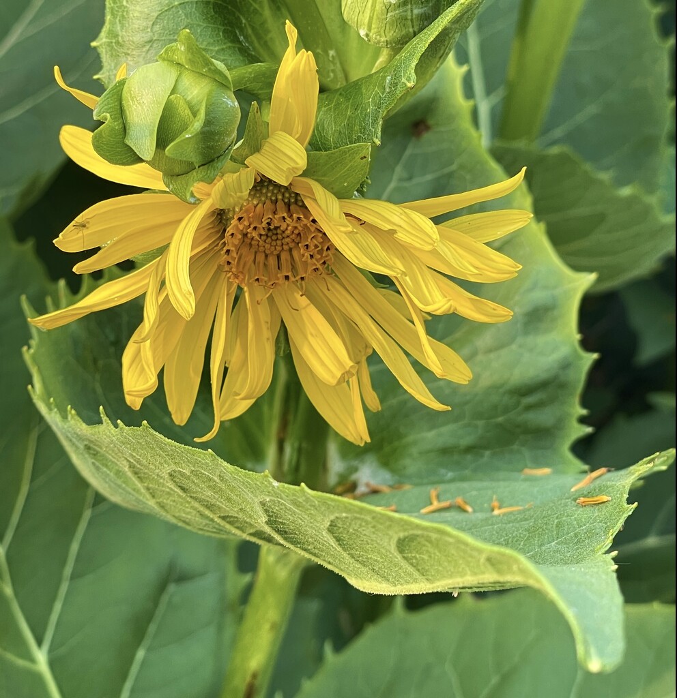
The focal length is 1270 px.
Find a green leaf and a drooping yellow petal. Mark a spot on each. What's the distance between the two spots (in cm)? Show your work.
Green leaf: pixel (373, 528), depth ≈ 19.8 cm
Drooping yellow petal: pixel (218, 352), depth ≈ 22.8 cm
Gap across the image ≈ 3.8 cm
Depth gap = 22.8 - 19.8 = 3.0 cm
Distance = √(gap across the image² + depth gap²) = √(3.8² + 3.0²) = 4.8 cm
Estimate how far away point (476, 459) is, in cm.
27.9
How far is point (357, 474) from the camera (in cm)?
27.8
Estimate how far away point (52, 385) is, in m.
0.247
